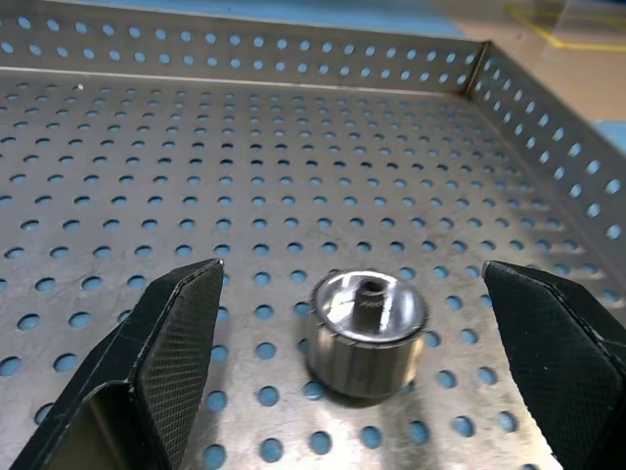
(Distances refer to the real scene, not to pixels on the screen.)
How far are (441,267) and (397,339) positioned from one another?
2.79 inches

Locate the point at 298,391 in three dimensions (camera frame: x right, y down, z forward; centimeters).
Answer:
(-0.3, 4.9, 12.3)

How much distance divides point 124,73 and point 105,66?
12mm

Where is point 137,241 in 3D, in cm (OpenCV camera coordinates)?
(-7.1, 0.2, 15.9)

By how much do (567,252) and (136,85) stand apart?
0.882 feet

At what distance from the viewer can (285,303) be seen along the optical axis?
146 mm

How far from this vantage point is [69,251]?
151 mm

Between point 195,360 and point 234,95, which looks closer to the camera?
point 195,360

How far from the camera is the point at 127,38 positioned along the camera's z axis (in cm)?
24.3

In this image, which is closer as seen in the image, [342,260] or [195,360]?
[195,360]

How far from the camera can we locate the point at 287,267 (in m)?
0.159

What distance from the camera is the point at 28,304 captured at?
0.435 feet

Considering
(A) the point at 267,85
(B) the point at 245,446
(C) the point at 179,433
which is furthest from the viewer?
(A) the point at 267,85

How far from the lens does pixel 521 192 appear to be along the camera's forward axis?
22.0 centimetres

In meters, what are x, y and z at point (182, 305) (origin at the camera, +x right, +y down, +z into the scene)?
(-0.025, 0.013, 0.075)

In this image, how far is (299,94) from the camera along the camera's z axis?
0.268 m

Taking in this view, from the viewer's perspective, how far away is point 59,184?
177mm

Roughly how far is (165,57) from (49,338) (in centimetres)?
19.9

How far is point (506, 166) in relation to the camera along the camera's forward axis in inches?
9.34

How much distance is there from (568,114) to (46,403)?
0.912 ft

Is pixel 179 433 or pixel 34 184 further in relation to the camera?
pixel 34 184

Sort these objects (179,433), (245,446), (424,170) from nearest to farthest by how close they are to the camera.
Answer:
(179,433)
(245,446)
(424,170)

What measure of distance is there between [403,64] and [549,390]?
0.259 metres
